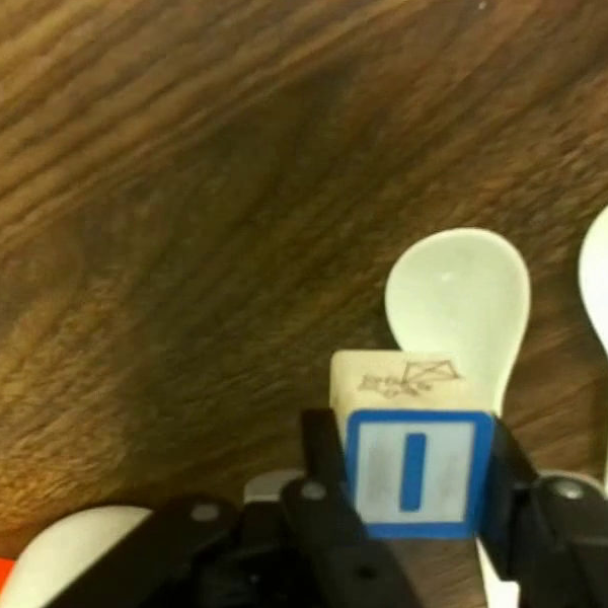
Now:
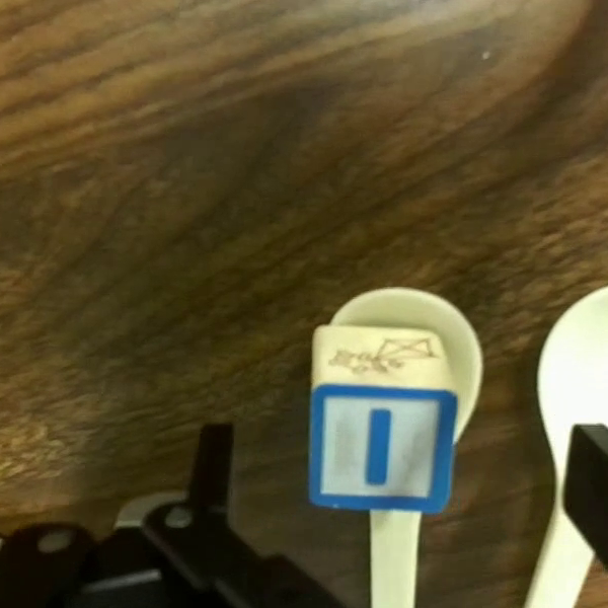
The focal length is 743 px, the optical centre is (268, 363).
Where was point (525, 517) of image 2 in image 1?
[590, 409]
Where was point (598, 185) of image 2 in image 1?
[606, 99]
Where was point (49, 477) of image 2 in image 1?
[166, 449]
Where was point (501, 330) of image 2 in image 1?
[539, 247]
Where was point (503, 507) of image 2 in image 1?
[570, 403]
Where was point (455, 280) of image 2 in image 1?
[489, 211]
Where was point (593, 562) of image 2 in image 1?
out of view
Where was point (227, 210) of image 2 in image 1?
[276, 191]
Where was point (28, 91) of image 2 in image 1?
[89, 126]
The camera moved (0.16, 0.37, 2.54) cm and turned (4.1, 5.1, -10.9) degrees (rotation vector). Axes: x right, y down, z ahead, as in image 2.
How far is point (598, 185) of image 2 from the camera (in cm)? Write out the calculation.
Match in image 1: (606, 99)
Lens distortion: small
Corrected for the turn = (606, 99) rotated by (-4.1, -5.1, 10.9) degrees = (560, 224)
Disparity in y = 224 - 185 = 39 px
Pixels from centre = 224 - 363 = -139 px
Depth = (focal length × move down - pixels from centre × move ahead) / disparity = (743 × 0.37 - (-139) × 2.54) / 39 = (274.91 - (-353.06)) / 39 = 627.97 / 39 = 16.1 cm
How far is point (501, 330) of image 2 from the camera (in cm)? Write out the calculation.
Match in image 1: (539, 247)
Lens distortion: small
Corrected for the turn = (539, 247) rotated by (-4.1, -5.1, 10.9) degrees = (477, 348)
Disparity in x = 477 - 501 = -24 px
Pixels from centre = 477 - 268 = 209 px
Depth = (focal length × move right - pixels from centre × move ahead) / disparity = (743 × 0.16 - 209 × 2.54) / (-24) = (118.88 - 530.86) / (-24) = -411.98 / (-24) = 17.2 cm
